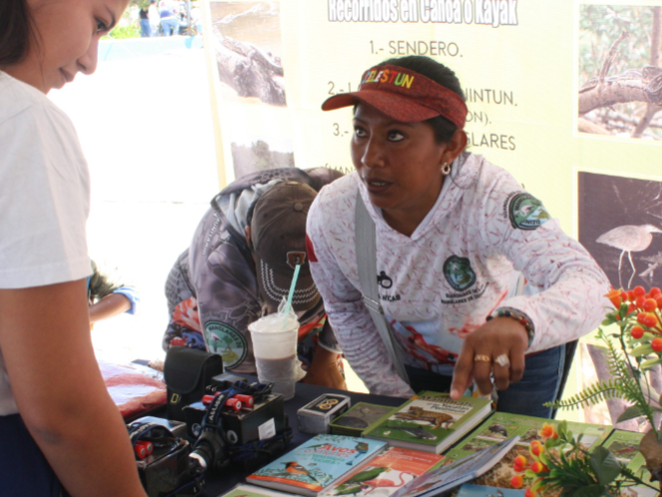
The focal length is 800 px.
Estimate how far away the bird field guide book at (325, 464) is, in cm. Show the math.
Endpoints: (246, 481), (386, 444)
True size: about 28.2 cm
Size in the image = sqrt((386 - 246)^2 + (481 - 444)^2) = 145 px
Depth = focal length * true size / size in the image = 800 * 28.2 / 145 = 155.6 cm
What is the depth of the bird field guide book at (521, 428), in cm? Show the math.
Endpoints: (451, 448), (610, 432)
True size: about 33.6 cm
Size in the image = sqrt((610 - 451)^2 + (448 - 432)^2) = 160 px
Depth = focal length * true size / size in the image = 800 * 33.6 / 160 = 168.0 cm
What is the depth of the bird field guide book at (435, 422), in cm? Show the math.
Endpoints: (362, 435), (491, 402)
True size: about 28.7 cm
Size in the image = sqrt((491 - 362)^2 + (435 - 402)^2) = 133 px
Depth = focal length * true size / size in the image = 800 * 28.7 / 133 = 172.6 cm
